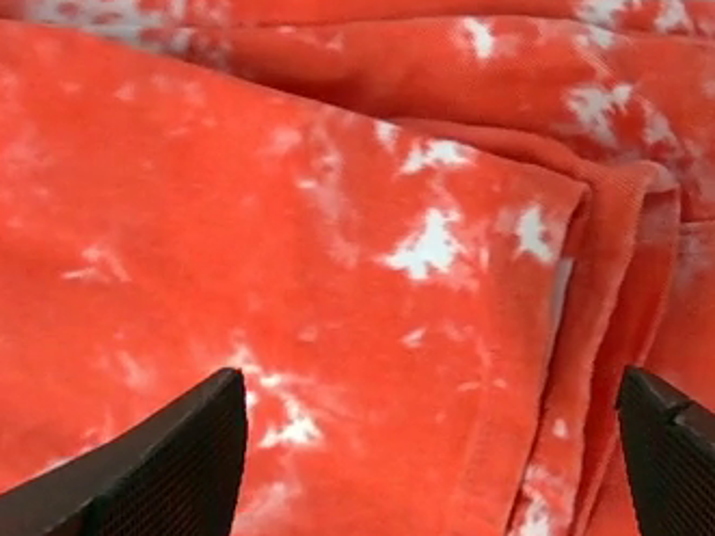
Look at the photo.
camera depth of the surface at x=37, y=524: 8.5 cm
the surface at x=536, y=511 distance from lens: 22.9 cm
lens-to-surface at x=301, y=29 distance: 26.7 cm
estimated depth of the surface at x=402, y=219: 23.8 cm
camera proximity the surface at x=223, y=344 vs the surface at x=625, y=303: the surface at x=625, y=303
